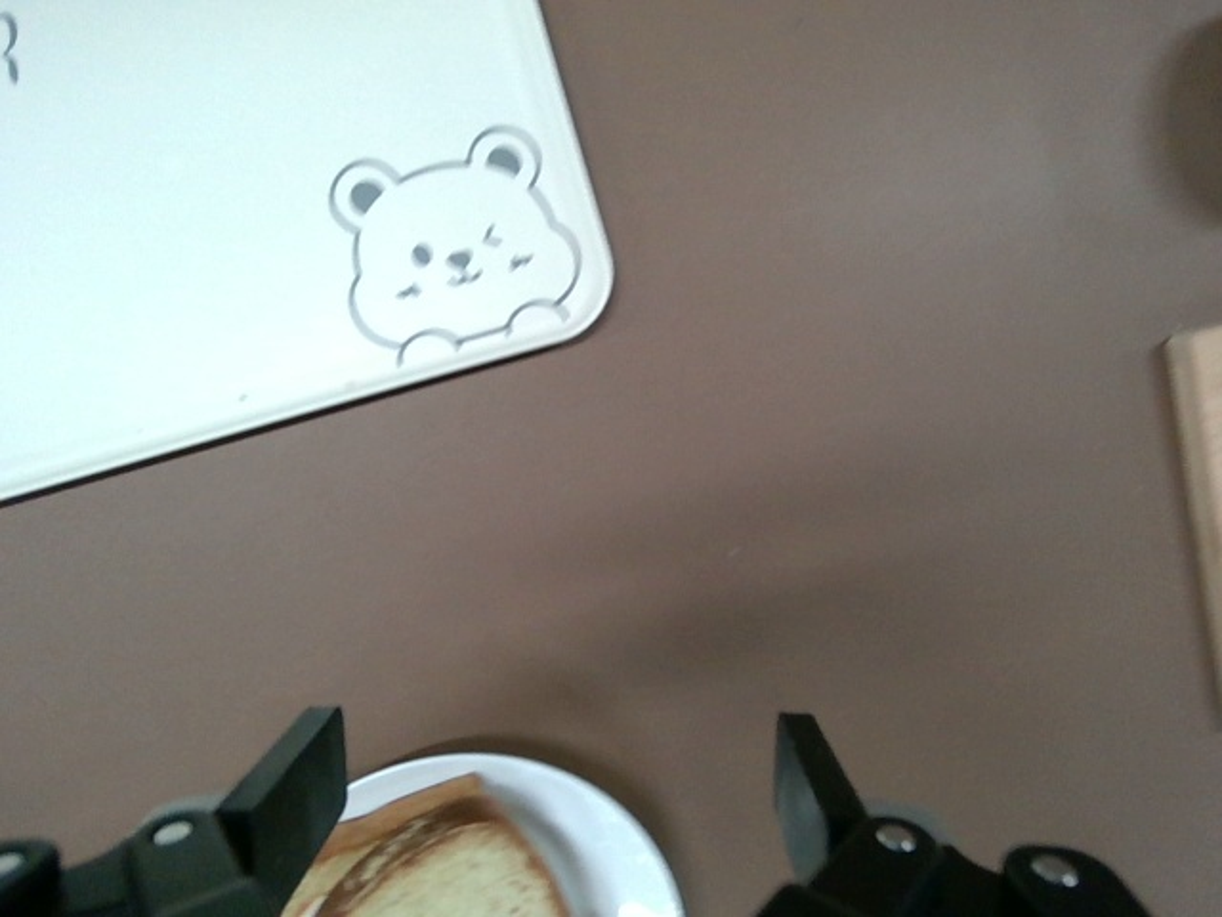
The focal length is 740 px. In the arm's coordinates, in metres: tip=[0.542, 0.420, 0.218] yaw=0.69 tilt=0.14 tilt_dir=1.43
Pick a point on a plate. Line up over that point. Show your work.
Plate: pixel (608, 868)
Where the gripper would land: (546, 567)
Offset right in the image ≈ 0.028 m
Offset up in the image ≈ -0.154 m
Image right, in the arm's axes = (cos(yaw), sin(yaw)) = (cos(0.69), sin(0.69)) = (0.771, 0.637)
Image up, in the arm's axes = (-sin(yaw), cos(yaw)) = (-0.637, 0.771)
Move = offset right · image right + offset up · image up = 0.028 · (0.771, 0.637) + (-0.154) · (-0.637, 0.771) = (0.120, -0.101) m
Goal = tip + move = (0.542, 0.420) + (0.120, -0.101) = (0.662, 0.319) m
Distance to move = √(0.120² + (-0.101)²) = 0.157 m
Lined up to begin with (within 0.02 m)? 0.157 ≥ 0.02, so no
